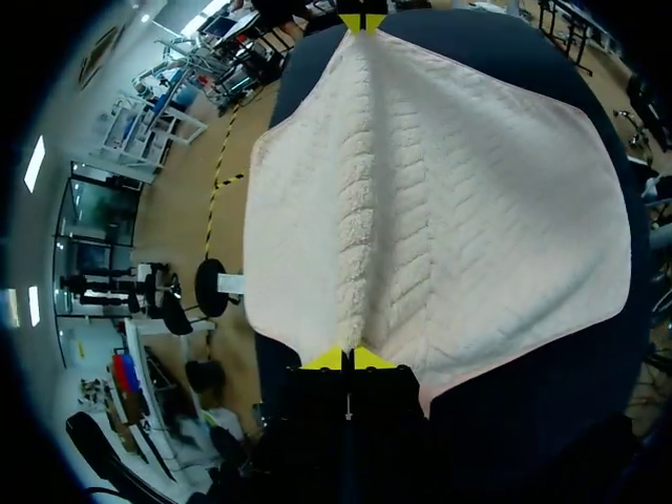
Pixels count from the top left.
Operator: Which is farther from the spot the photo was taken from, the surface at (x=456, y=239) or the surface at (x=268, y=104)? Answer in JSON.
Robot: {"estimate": "surface at (x=268, y=104)"}
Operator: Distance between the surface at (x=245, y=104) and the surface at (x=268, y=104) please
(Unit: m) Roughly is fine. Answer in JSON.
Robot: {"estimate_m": 0.4}
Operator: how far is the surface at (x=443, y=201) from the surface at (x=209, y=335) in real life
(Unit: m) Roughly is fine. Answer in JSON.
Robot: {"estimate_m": 1.8}
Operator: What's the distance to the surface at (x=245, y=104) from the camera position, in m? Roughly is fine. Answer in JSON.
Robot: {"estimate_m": 1.5}
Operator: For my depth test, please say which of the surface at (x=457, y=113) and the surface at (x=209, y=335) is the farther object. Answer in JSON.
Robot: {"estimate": "surface at (x=209, y=335)"}
